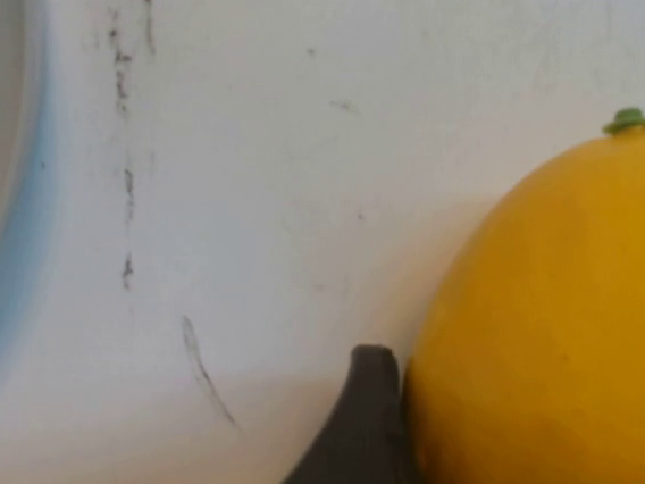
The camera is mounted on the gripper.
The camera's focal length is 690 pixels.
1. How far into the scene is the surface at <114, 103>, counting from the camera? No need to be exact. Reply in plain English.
About 135mm.
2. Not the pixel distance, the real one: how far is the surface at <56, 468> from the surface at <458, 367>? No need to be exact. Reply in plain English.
It's about 97mm.
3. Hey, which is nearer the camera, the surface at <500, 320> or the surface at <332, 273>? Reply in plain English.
Closer: the surface at <500, 320>
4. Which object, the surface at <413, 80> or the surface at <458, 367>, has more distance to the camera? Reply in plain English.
The surface at <413, 80> lies farther out.
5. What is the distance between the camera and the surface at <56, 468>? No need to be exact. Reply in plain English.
That's 148mm.
